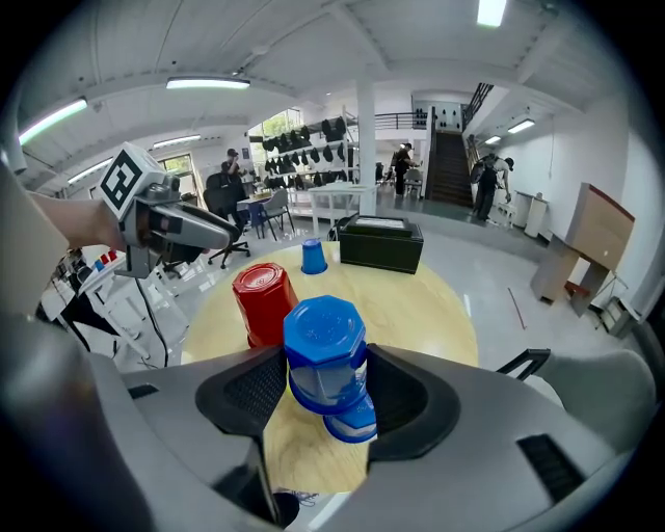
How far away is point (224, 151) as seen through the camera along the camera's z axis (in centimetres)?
400.3

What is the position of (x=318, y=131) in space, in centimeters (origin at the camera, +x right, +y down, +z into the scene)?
(-18.6, -229.9, 216.4)

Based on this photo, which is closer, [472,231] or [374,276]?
[374,276]

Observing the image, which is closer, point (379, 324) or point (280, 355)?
point (280, 355)

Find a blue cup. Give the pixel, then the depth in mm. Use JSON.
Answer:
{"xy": [323, 348], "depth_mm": 74}

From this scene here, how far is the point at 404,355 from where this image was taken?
69 millimetres

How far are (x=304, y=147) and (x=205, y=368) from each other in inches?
126.71

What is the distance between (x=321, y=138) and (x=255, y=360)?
3.09m

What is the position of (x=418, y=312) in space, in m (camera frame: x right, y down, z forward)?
(0.171, 0.086, 0.276)

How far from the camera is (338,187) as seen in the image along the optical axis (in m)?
1.98

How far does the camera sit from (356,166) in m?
2.50

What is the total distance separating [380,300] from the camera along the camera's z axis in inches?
12.24

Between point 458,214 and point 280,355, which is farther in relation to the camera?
point 458,214

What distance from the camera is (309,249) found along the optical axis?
0.38 meters

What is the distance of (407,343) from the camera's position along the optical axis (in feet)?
0.74

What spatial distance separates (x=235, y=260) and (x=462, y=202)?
5.32 m

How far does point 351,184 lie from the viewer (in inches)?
81.84

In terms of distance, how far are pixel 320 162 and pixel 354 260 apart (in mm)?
2682
